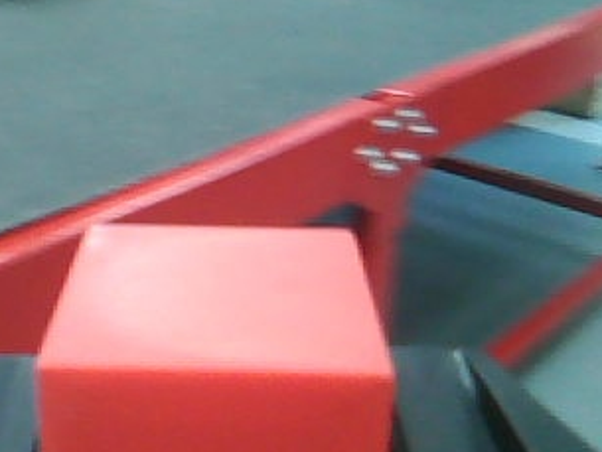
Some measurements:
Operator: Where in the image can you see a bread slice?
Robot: I can't tell, because I don't see any bread slice.
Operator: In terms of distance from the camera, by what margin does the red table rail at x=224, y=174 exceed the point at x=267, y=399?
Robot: approx. 0.758 m
